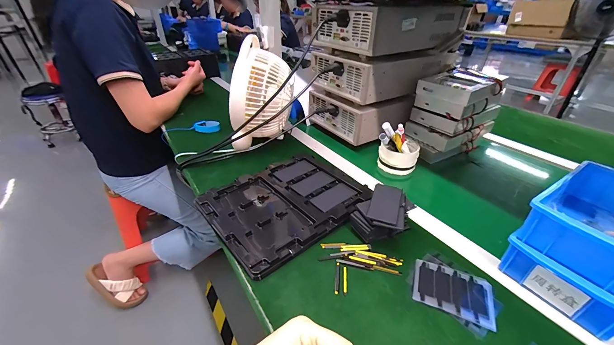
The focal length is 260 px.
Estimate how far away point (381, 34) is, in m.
0.61
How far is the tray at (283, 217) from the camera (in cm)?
49.1
